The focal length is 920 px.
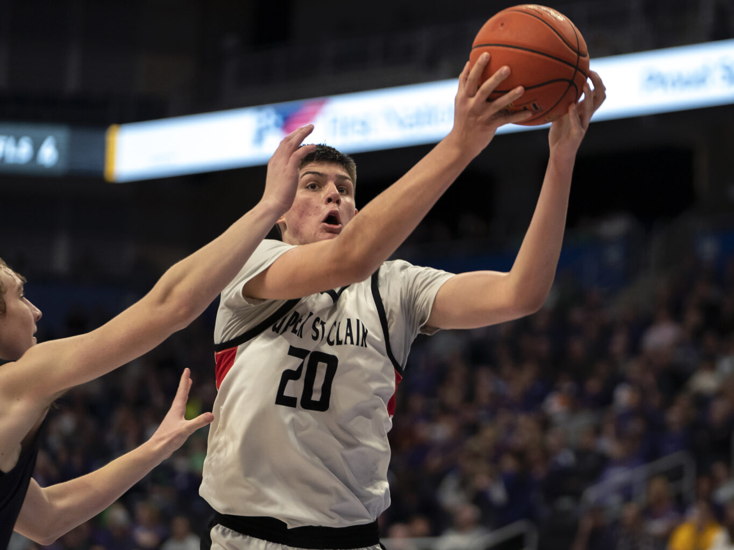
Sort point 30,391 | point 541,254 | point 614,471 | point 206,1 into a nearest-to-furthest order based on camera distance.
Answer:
1. point 30,391
2. point 541,254
3. point 614,471
4. point 206,1

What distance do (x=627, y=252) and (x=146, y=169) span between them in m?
10.7

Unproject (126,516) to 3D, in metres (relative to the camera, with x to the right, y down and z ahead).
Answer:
(-3.35, 3.37, 12.75)

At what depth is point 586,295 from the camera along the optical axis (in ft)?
50.7

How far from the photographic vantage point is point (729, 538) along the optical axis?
29.1ft

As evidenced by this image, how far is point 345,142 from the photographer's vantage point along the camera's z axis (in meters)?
18.2

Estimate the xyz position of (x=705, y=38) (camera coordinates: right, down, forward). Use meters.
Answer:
(5.55, -3.87, 15.00)

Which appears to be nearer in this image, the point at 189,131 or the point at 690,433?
the point at 690,433

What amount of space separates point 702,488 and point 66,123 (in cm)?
1689

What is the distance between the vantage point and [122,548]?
11.7 meters

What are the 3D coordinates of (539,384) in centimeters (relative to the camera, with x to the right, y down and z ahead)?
(249, 159, 1323)

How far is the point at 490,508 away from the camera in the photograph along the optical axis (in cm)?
1072

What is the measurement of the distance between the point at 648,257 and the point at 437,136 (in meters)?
4.59

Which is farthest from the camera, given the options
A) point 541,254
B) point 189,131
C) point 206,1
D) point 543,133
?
point 206,1

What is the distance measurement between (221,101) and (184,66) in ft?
12.9

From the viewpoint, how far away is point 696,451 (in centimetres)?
1051

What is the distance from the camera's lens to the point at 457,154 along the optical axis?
2.69m

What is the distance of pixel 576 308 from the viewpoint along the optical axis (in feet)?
49.6

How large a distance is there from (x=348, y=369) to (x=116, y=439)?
41.6ft

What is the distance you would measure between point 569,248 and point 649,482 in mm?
8064

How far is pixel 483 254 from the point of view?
62.7ft

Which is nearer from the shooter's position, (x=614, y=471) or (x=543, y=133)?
(x=614, y=471)
